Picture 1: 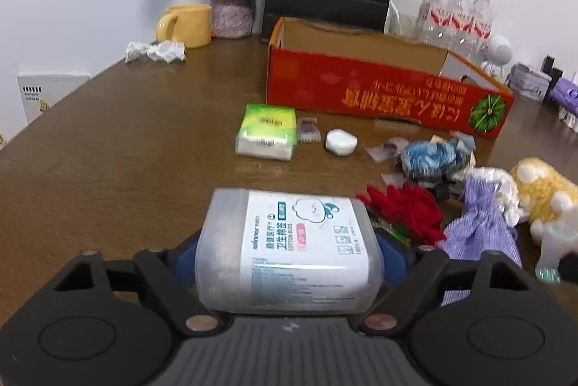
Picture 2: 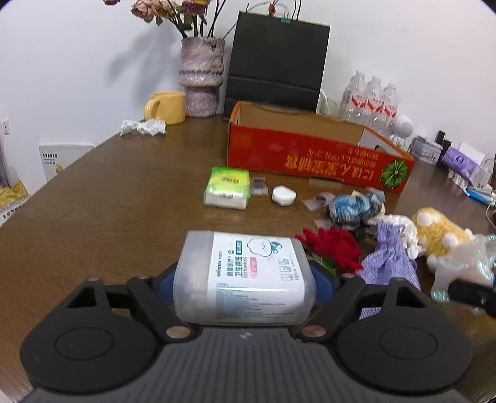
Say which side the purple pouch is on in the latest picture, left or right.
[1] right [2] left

[1]

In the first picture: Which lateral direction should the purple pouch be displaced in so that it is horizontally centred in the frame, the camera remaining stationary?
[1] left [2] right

[1]

